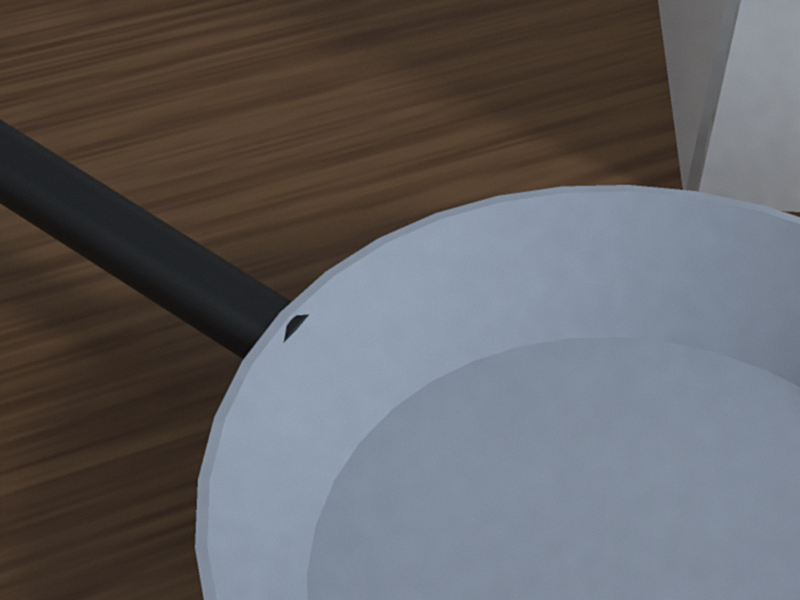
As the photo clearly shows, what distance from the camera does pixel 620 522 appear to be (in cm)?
42.3

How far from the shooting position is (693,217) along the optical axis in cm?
46.1

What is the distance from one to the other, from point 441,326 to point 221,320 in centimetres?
7.2

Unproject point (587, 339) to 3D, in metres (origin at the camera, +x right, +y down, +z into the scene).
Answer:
(0.060, 0.013, 0.472)

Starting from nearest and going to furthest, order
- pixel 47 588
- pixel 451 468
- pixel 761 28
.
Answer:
pixel 47 588
pixel 451 468
pixel 761 28

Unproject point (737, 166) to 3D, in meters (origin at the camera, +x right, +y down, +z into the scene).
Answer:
(0.116, -0.046, 0.509)

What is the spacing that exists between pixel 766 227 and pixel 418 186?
13.0 centimetres

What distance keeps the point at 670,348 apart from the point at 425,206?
10.4 centimetres

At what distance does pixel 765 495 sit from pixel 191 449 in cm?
17.0

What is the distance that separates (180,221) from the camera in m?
0.512

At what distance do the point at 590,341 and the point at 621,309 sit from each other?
14 millimetres

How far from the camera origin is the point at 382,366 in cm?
44.6

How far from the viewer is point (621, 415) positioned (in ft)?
1.478

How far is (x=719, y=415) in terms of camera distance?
45.1 cm

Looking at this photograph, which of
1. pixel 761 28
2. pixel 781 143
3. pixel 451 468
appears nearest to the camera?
pixel 451 468

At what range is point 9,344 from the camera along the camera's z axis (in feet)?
1.545

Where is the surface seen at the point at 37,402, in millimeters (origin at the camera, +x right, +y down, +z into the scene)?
(-112, 32, 455)

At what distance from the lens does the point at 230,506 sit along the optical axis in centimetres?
38.4

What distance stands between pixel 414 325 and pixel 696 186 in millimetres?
131

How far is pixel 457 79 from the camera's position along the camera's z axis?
0.571 meters

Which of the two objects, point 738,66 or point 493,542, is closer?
point 493,542

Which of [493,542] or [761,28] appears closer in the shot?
[493,542]

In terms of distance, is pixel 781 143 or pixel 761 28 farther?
pixel 781 143
